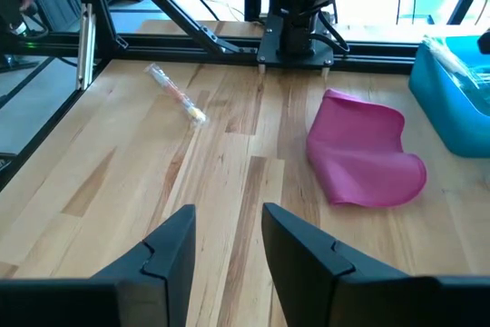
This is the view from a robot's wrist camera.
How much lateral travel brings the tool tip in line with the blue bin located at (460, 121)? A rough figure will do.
With respect to the gripper tips, the lateral displacement of the blue bin located at (460, 121) is 29 centimeters to the right.
